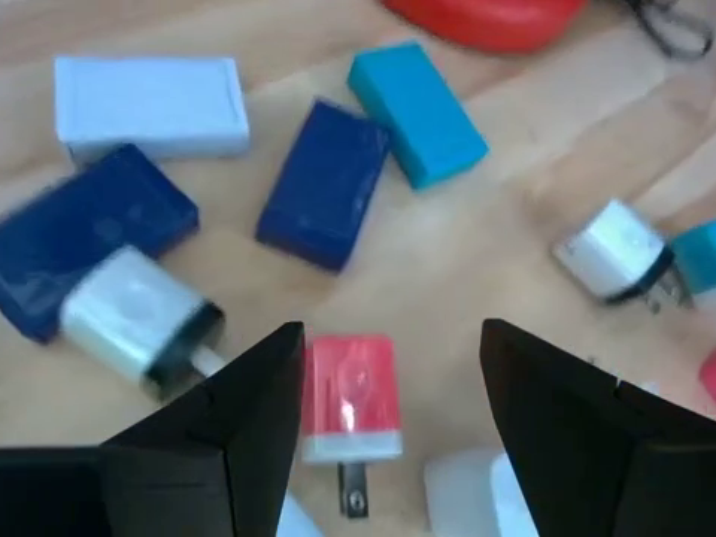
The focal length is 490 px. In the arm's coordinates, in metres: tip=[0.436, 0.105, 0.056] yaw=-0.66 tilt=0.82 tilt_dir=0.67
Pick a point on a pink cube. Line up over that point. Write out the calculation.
Pink cube: pixel (349, 402)
Going straight down, the gripper lands at: (366, 379)
Offset right in the picture: about -0.005 m
Offset up in the picture: about -0.006 m
Picture right, in the arm's axes = (cos(yaw), sin(yaw)) = (cos(-0.66), sin(-0.66)) = (0.790, -0.613)
Picture up, in the arm's axes = (-sin(yaw), cos(yaw)) = (0.613, 0.790)
Move = offset right * picture right + offset up * picture up = -0.005 * (0.790, -0.613) + (-0.006) * (0.613, 0.790) = (-0.008, -0.002) m
Goal = tip + move = (0.436, 0.105) + (-0.008, -0.002) = (0.428, 0.103) m
Distance to move = sqrt((-0.008)^2 + (-0.002)^2) = 0.008 m
Lined up already (within 0.02 m)? 0.008 < 0.02, so yes
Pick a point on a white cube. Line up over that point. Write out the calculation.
White cube: pixel (139, 322)
Going straight down, the gripper lands at: (366, 379)
Offset right in the picture: about -0.063 m
Offset up in the picture: about 0.012 m
Picture right, in the arm's axes = (cos(yaw), sin(yaw)) = (cos(-0.66), sin(-0.66)) = (0.790, -0.613)
Picture up, in the arm's axes = (-sin(yaw), cos(yaw)) = (0.613, 0.790)
Move = offset right * picture right + offset up * picture up = -0.063 * (0.790, -0.613) + 0.012 * (0.613, 0.790) = (-0.042, 0.048) m
Goal = tip + move = (0.436, 0.105) + (-0.042, 0.048) = (0.394, 0.153) m
Distance to move = sqrt((-0.042)^2 + 0.048^2) = 0.064 m
Lined up already (within 0.02 m)? 0.064 >= 0.02, so no
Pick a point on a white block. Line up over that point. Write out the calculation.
White block: pixel (152, 103)
Going straight down, the gripper lands at: (366, 379)
Offset right in the picture: about -0.075 m
Offset up in the picture: about 0.094 m
Picture right, in the arm's axes = (cos(yaw), sin(yaw)) = (cos(-0.66), sin(-0.66)) = (0.790, -0.613)
Picture up, in the arm's axes = (-sin(yaw), cos(yaw)) = (0.613, 0.790)
Move = offset right * picture right + offset up * picture up = -0.075 * (0.790, -0.613) + 0.094 * (0.613, 0.790) = (-0.002, 0.120) m
Goal = tip + move = (0.436, 0.105) + (-0.002, 0.120) = (0.434, 0.225) m
Distance to move = sqrt((-0.002)^2 + 0.120^2) = 0.120 m
Lined up already (within 0.02 m)? 0.120 >= 0.02, so no
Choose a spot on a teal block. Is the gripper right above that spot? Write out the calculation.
Teal block: pixel (416, 91)
Going straight down, the gripper lands at: (366, 379)
Offset right in the picture: about 0.025 m
Offset up in the picture: about 0.123 m
Picture right, in the arm's axes = (cos(yaw), sin(yaw)) = (cos(-0.66), sin(-0.66)) = (0.790, -0.613)
Picture up, in the arm's axes = (-sin(yaw), cos(yaw)) = (0.613, 0.790)
Move = offset right * picture right + offset up * picture up = 0.025 * (0.790, -0.613) + 0.123 * (0.613, 0.790) = (0.095, 0.082) m
Goal = tip + move = (0.436, 0.105) + (0.095, 0.082) = (0.531, 0.187) m
Distance to move = sqrt(0.095^2 + 0.082^2) = 0.125 m
Lined up (within 0.02 m)? 0.125 >= 0.02, so no
